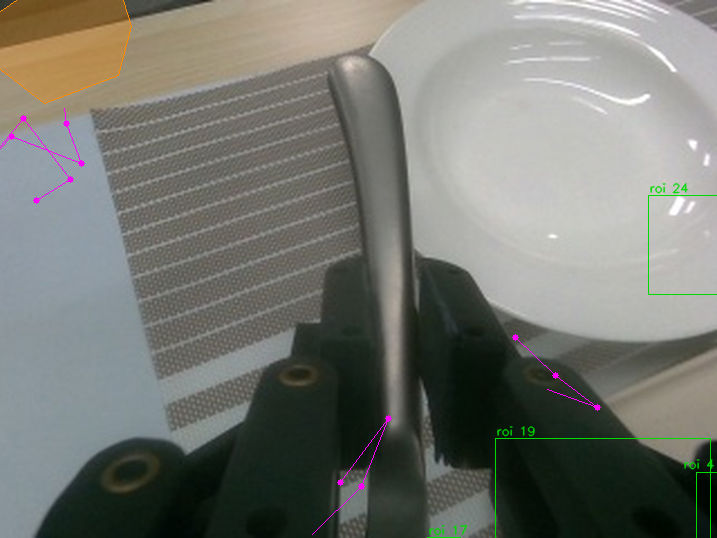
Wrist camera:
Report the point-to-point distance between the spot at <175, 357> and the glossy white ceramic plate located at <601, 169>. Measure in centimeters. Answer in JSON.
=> {"estimate_cm": 22.4}
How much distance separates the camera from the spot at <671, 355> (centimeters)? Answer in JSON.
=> {"estimate_cm": 21.0}
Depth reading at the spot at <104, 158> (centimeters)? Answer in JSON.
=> {"estimate_cm": 24.3}
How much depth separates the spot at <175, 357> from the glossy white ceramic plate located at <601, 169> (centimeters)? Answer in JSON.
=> {"estimate_cm": 4.8}
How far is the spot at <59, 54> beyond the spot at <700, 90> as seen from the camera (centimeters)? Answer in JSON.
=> {"estimate_cm": 5.2}
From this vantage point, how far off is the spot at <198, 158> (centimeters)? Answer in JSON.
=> {"estimate_cm": 24.7}
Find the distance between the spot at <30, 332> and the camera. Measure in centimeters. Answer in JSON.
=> {"estimate_cm": 20.2}
